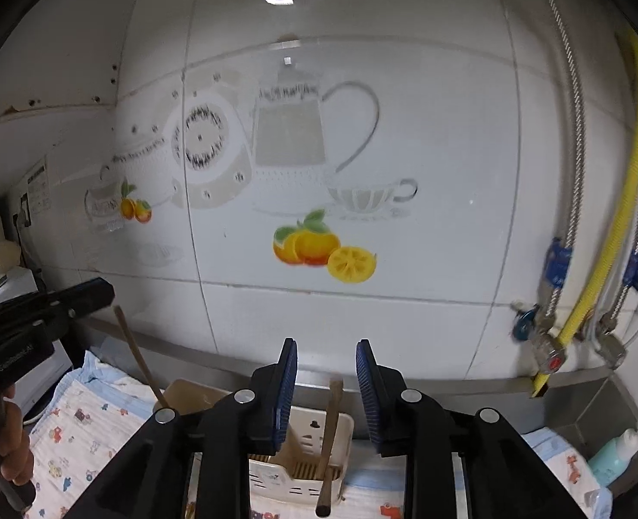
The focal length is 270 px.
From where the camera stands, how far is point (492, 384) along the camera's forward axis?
25.9cm

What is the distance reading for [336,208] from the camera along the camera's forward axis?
23.7 cm

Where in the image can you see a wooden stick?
[330,440]

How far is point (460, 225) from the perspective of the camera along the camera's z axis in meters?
0.218

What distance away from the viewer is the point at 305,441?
239 mm

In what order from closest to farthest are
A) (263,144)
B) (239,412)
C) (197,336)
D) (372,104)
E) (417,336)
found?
(239,412) < (372,104) < (263,144) < (417,336) < (197,336)

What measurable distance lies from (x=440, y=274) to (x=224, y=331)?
0.869ft

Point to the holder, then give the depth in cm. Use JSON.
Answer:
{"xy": [301, 432], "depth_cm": 23.2}

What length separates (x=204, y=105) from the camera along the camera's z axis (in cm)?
22.0

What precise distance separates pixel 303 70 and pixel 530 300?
0.329 meters

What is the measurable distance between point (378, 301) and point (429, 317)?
0.059m

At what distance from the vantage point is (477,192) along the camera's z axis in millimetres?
204

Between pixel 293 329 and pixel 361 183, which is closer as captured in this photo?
pixel 361 183

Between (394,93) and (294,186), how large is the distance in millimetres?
124

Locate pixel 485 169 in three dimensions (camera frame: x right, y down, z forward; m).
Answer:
(0.148, -0.084, 0.195)

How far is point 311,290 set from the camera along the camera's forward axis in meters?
0.272

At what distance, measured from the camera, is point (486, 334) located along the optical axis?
0.250m

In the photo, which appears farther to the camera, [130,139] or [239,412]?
[130,139]

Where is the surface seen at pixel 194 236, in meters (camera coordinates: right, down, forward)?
(-0.141, -0.028, 0.276)
